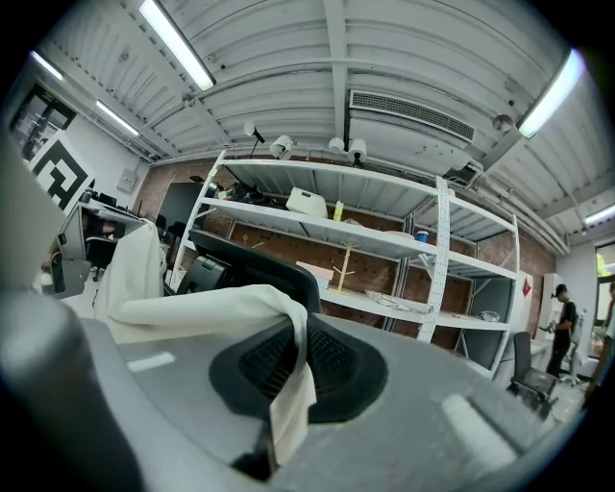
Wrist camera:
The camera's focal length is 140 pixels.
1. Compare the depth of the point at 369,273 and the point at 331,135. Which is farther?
the point at 331,135
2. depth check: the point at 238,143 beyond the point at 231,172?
yes
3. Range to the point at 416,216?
1.20 meters
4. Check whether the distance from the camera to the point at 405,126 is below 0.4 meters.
no
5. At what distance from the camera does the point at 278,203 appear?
1.05 meters
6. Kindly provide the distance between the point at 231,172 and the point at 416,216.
1.95 meters
